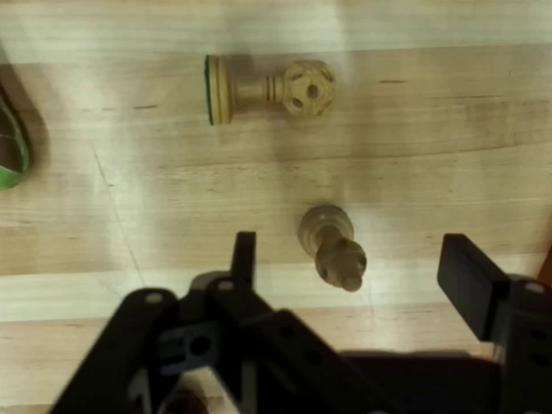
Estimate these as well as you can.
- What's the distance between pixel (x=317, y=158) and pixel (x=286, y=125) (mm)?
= 22
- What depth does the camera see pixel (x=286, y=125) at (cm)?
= 21
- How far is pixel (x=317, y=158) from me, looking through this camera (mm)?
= 209
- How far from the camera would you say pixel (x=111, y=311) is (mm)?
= 221
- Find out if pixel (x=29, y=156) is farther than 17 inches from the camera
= no
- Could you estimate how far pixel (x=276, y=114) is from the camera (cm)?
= 20
